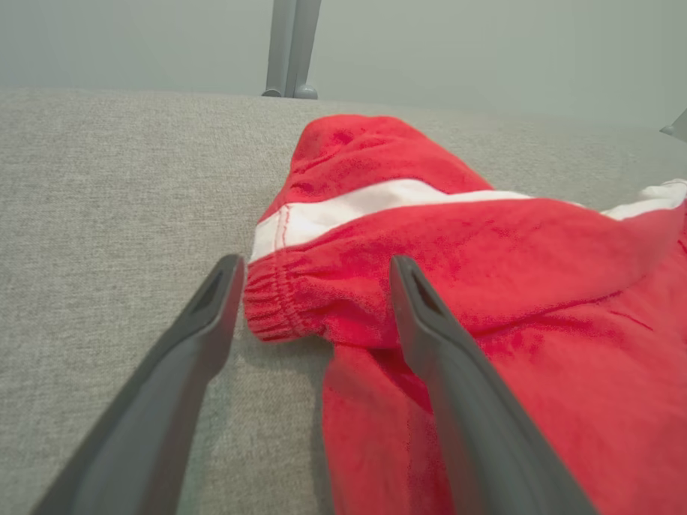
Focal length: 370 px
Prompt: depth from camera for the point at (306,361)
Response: 13.1 centimeters or so.

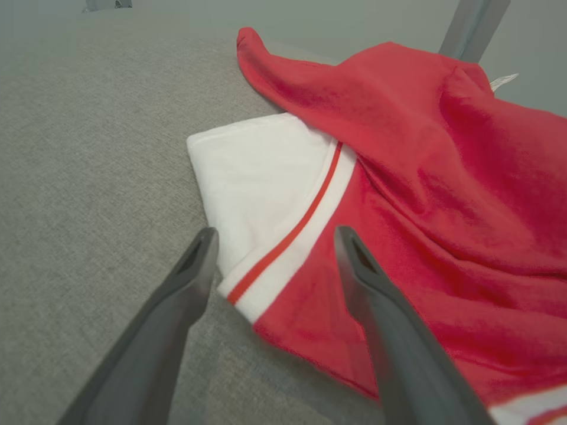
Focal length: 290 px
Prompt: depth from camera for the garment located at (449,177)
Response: 15.5 centimeters or so.

